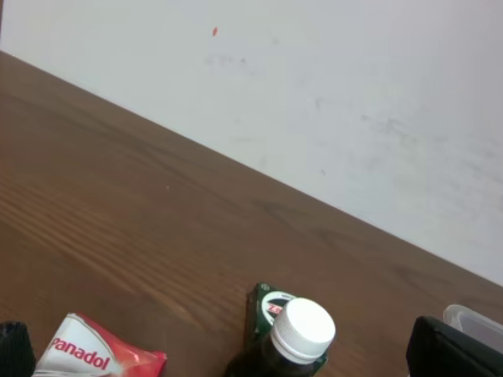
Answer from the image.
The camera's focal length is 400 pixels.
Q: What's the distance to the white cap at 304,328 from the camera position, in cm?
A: Roughly 20.4 centimeters
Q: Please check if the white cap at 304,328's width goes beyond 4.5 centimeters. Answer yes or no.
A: No
